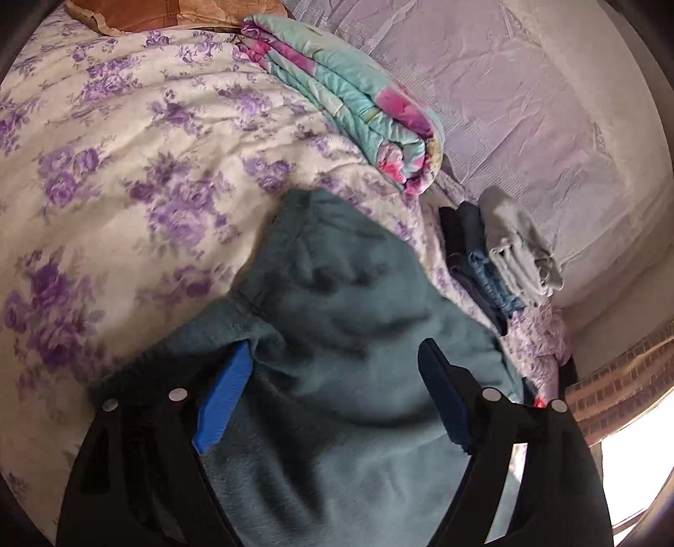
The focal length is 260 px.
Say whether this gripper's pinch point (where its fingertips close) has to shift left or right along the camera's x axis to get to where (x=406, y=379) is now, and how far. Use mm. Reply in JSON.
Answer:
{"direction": "right", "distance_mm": 49}

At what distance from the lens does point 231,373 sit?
8.6cm

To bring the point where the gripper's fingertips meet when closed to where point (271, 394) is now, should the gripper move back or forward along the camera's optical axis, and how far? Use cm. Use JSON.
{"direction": "back", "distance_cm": 2.2}

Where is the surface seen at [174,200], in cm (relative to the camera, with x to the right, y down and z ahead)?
(-9.0, -4.3, 12.1)

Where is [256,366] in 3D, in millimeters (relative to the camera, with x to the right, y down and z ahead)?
(-37, 42, 113)

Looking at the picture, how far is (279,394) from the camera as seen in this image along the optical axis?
111 millimetres

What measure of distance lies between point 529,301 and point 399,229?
0.371m

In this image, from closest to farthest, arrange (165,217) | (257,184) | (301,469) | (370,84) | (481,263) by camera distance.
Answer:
(301,469) → (165,217) → (257,184) → (370,84) → (481,263)

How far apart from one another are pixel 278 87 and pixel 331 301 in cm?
31.3

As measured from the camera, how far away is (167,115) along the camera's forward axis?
13.5 cm

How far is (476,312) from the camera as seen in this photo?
0.409 m

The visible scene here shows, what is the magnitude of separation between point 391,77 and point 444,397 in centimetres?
62.0

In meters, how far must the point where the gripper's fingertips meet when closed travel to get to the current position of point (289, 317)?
0.027

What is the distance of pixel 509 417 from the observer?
2.27 inches

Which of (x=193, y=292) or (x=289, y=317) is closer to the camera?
(x=193, y=292)

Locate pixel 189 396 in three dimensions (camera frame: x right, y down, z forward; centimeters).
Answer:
(-4.6, 3.8, 6.6)

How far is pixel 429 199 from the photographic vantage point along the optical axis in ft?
1.718

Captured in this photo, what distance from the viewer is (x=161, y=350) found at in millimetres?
84

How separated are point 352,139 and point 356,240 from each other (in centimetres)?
23.4

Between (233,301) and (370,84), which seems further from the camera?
(370,84)

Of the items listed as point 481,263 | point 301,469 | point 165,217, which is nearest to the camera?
point 301,469

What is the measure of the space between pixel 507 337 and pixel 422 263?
0.406 m

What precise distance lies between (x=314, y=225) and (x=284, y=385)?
11.0cm

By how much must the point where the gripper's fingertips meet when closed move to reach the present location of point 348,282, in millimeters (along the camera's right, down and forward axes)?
(9, -31, 39)

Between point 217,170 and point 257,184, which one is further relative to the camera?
point 257,184

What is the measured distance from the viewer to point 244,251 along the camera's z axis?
14.4 cm

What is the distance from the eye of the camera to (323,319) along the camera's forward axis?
5.69 inches
